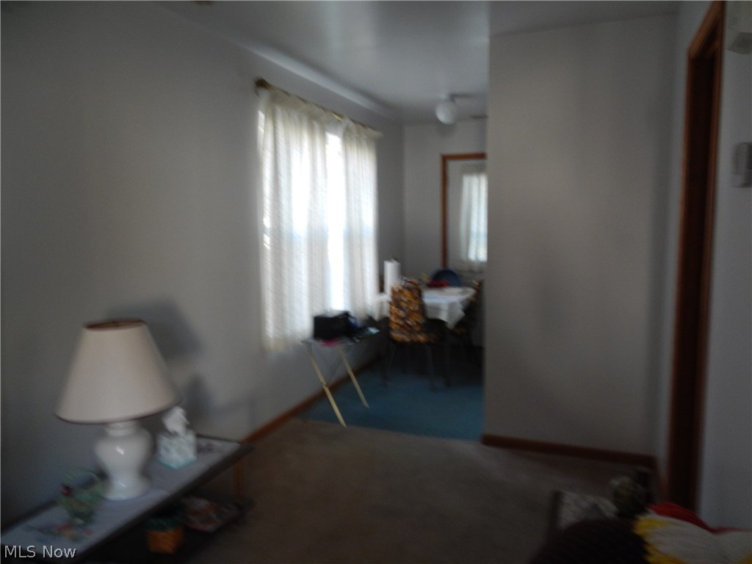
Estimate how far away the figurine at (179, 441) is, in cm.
224.5
